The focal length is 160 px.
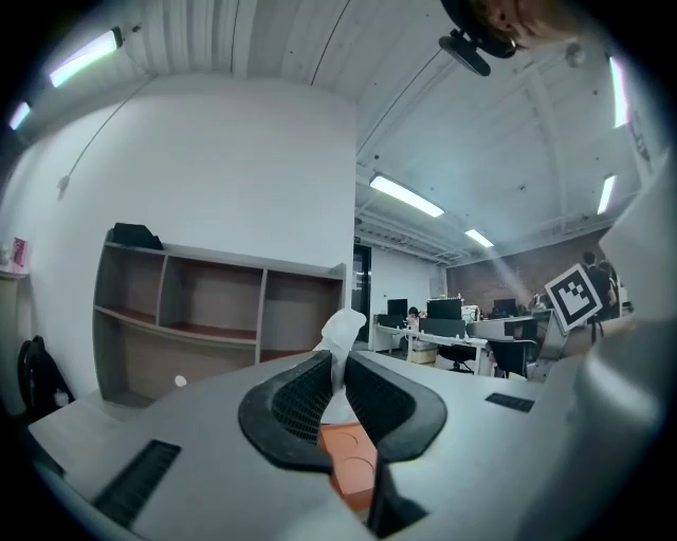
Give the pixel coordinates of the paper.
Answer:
(346,330)

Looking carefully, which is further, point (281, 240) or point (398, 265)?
point (398, 265)

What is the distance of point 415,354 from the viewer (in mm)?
2288

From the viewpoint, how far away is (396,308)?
9.697ft

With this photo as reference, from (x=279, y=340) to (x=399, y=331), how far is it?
2603 mm

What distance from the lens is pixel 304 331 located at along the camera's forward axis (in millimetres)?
569

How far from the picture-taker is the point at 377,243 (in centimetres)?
351.4

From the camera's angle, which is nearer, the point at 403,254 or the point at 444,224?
the point at 444,224

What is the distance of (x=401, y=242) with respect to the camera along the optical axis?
3.632 metres

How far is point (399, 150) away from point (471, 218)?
6.967ft

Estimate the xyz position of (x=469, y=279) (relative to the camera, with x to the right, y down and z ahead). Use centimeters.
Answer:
(386.5, 26.9, 381.0)

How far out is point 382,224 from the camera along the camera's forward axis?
108.83 inches

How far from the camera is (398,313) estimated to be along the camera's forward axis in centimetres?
287.3

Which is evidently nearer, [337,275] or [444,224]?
[337,275]

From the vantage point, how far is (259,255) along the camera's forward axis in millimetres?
550

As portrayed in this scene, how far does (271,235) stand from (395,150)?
1748 millimetres

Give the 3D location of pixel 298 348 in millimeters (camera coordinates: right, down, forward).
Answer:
(-140, 293, 549)

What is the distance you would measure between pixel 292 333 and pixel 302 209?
0.503 metres
